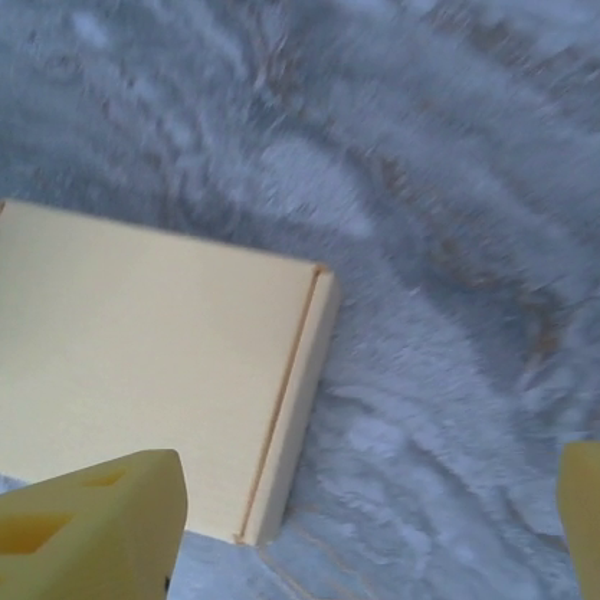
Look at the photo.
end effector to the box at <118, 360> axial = 4 inches.
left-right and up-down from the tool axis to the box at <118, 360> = Left by 4 inches / down by 2 inches.
